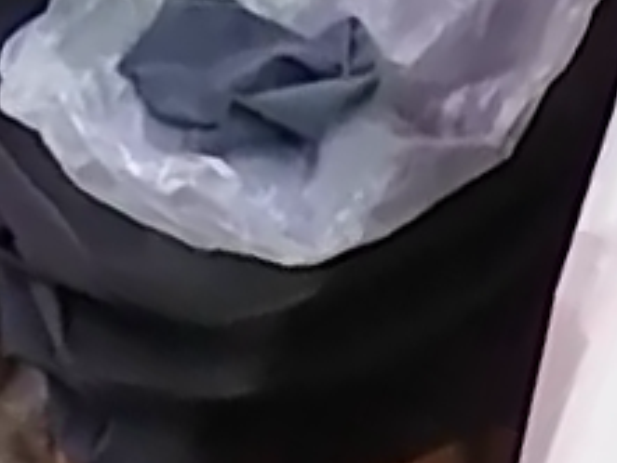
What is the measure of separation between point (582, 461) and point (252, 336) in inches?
15.93

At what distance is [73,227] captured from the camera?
3.239ft

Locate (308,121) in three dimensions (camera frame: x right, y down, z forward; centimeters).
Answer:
(0.0, -7.2, 101.6)

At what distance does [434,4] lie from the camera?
3.445ft

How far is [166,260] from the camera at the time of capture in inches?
37.54

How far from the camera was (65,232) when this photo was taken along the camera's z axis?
3.230 feet

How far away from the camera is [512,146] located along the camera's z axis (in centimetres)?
102.2

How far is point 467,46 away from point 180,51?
0.20 m

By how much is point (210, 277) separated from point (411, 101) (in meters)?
0.20

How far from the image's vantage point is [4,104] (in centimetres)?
100.9

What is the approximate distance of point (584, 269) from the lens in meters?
0.60

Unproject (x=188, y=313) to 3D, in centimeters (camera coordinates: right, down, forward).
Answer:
(-7.1, 4.9, 94.3)

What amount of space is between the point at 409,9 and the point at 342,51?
2.81 inches

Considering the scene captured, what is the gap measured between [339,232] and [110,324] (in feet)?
0.52

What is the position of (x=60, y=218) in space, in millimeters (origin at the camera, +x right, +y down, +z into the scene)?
(-156, -8, 993)

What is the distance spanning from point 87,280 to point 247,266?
0.11 metres

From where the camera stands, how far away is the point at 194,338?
944 millimetres

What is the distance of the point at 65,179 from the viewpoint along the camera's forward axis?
3.266 feet
